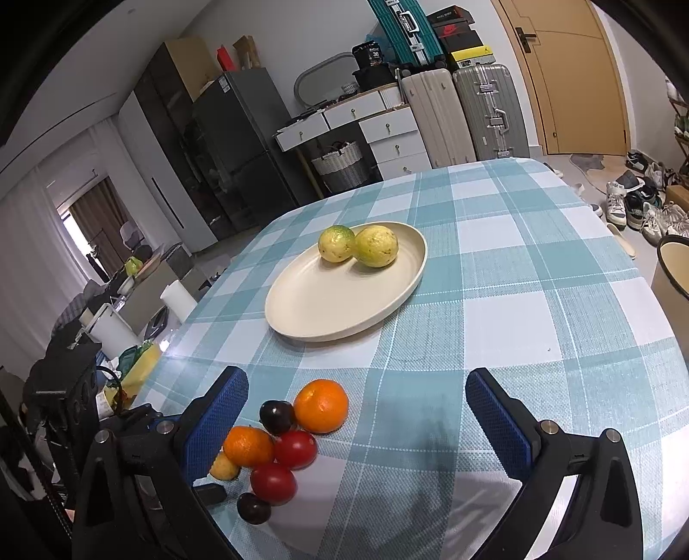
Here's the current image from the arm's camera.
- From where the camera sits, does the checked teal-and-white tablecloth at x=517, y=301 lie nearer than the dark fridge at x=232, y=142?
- Yep
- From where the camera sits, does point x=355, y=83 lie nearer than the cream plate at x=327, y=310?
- Nope
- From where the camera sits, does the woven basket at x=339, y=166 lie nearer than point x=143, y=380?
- Nope
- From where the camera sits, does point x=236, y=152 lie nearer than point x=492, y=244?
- Nope
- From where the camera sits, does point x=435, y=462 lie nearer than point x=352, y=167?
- Yep
